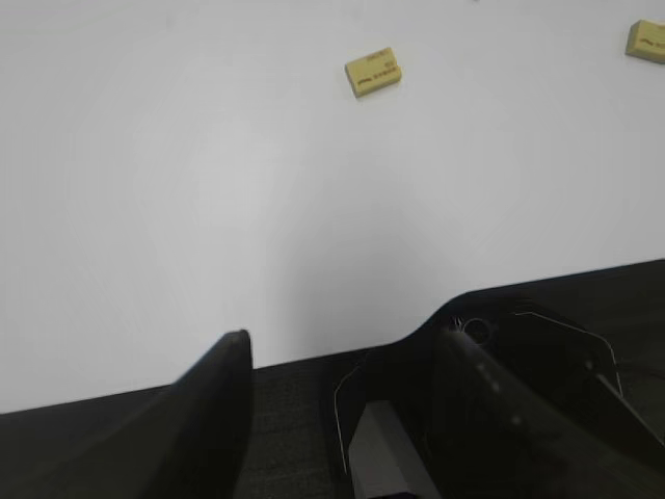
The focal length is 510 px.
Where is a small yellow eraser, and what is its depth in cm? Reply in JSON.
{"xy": [647, 35], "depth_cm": 34.2}
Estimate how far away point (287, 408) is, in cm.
113.2
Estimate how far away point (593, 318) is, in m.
1.098
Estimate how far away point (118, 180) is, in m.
0.324
